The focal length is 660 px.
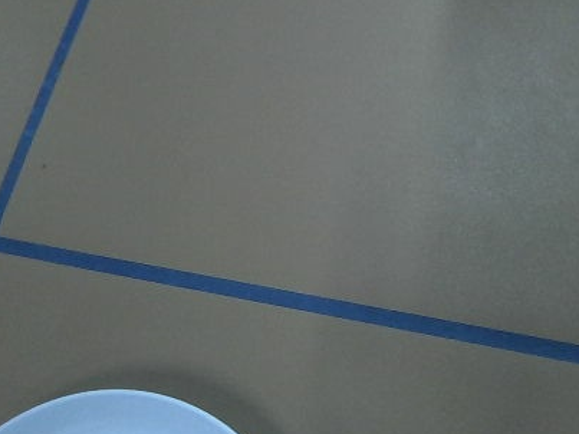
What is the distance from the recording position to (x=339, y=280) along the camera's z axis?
0.384m

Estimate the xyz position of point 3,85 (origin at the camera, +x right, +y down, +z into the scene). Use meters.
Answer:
(-0.196, -0.090, 0.486)

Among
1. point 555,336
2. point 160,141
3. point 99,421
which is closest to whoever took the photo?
point 555,336

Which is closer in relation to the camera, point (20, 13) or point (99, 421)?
point (99, 421)

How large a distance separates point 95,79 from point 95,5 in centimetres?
6.1

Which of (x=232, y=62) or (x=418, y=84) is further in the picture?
(x=232, y=62)

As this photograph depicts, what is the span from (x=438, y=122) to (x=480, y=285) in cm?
10.5

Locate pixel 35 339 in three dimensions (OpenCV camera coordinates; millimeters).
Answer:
(-153, 75, 414)

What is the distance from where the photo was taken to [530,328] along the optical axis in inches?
13.78

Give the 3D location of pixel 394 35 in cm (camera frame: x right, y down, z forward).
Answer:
(6.8, -11.7, 43.2)

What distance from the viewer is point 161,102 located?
17.83 inches

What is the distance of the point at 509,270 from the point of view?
1.192 ft

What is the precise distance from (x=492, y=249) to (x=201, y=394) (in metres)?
0.185

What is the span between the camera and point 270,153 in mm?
422

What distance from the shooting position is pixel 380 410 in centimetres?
35.4

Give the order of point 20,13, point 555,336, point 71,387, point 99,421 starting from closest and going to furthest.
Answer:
point 555,336 → point 99,421 → point 71,387 → point 20,13

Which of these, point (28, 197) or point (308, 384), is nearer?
point (308, 384)

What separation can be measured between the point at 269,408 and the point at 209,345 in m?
0.052

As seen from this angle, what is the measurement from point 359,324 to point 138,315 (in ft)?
0.437

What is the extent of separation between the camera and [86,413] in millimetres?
370

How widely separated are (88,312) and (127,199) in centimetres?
7.5

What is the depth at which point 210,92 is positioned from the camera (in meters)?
0.447

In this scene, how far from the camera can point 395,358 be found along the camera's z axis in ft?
1.186
